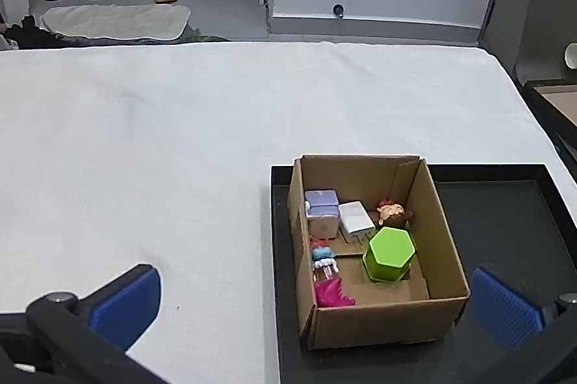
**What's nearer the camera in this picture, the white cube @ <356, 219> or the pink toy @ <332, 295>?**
pink toy

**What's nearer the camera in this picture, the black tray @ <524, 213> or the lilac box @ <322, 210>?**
lilac box

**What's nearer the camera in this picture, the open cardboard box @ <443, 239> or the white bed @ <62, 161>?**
open cardboard box

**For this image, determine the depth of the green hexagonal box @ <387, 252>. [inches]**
18.8

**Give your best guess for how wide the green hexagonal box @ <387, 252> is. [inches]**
1.9

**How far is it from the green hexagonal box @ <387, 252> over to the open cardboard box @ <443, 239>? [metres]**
0.057

